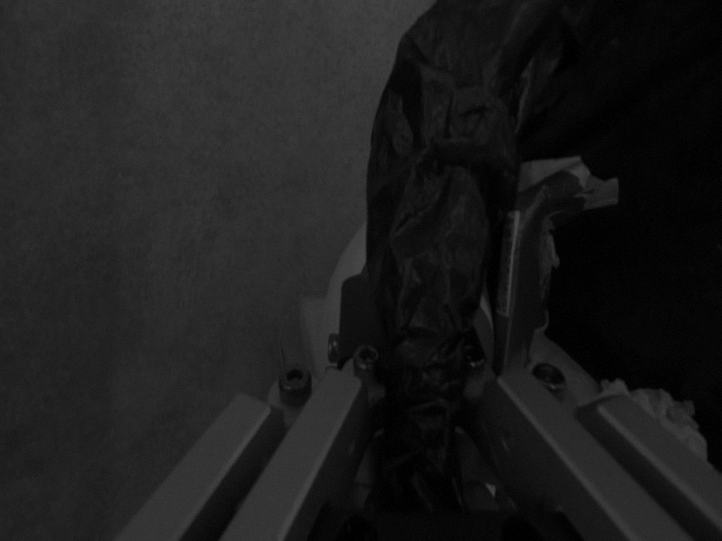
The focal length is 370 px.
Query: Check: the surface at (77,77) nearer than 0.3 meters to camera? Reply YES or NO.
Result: NO
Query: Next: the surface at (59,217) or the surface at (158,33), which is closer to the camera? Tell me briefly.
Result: The closer one is the surface at (59,217).
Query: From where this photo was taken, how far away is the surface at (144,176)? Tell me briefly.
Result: Maybe 0.459 meters.
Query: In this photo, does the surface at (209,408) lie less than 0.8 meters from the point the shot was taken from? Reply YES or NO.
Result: YES
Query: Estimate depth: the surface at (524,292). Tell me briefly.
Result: About 0.147 meters from the camera.
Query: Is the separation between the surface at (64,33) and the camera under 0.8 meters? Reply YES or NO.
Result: YES
